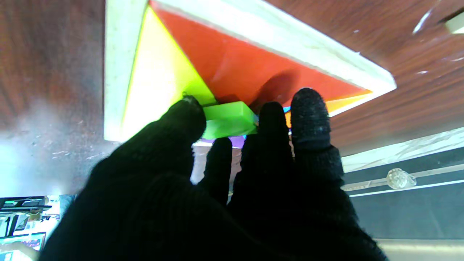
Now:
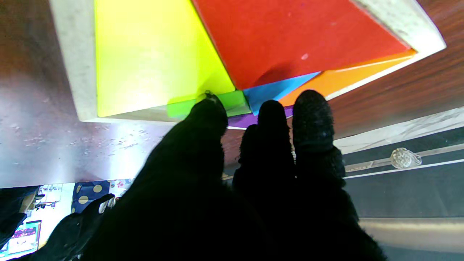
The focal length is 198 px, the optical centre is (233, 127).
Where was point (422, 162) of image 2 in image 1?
[416, 183]
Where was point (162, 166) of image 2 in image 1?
on the gripper
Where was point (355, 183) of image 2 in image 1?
[354, 202]
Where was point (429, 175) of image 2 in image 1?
[424, 196]
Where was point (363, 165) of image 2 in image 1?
[361, 184]
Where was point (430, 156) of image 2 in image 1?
[424, 177]
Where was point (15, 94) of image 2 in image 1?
[57, 118]
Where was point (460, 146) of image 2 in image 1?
[452, 168]
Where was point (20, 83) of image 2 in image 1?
[64, 110]
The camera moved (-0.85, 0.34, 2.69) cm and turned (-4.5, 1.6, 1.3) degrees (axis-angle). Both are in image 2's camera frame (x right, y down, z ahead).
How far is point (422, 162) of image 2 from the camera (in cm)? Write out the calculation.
Match in image 1: (416, 183)
Lens distortion: small
With the camera's turn undone = (416, 183) rotated by (4.5, -1.6, -1.3) degrees = (404, 161)
Shift in x = 404 - 422 = -18 px
Pixels from centre = 404 - 233 = 171 px
Depth = (focal length · move right - pixels from centre · move ahead) / shift = (198 · (-0.85) - 171 · 2.69) / (-18) = (-168.3 - 459.99) / (-18) = -628.29 / (-18) = 34.9 cm
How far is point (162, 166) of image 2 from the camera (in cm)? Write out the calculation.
Match in image 1: it moves with the camera, so can't triangulate
Depth by eye ≈ 7.0 cm
